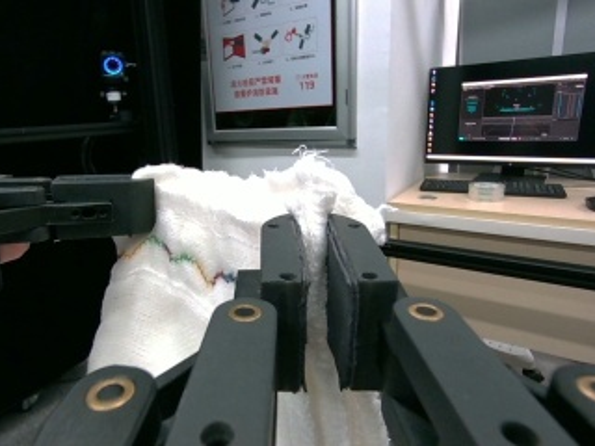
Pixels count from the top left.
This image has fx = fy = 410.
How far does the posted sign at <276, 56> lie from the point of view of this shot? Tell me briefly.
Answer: Maybe 136 centimeters.
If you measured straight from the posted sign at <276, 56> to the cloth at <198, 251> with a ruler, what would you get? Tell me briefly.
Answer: Around 133 centimeters.
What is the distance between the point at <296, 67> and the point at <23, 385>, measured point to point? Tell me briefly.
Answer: About 149 centimeters.
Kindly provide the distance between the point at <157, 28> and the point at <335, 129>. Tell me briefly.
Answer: I'd say 66 centimeters.
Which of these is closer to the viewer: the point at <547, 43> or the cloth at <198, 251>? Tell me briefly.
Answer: The cloth at <198, 251> is the nearer one.
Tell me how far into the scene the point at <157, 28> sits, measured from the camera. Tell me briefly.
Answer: Roughly 127 centimeters from the viewpoint.
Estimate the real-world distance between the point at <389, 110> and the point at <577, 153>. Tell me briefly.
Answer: Around 66 centimeters, point to point.
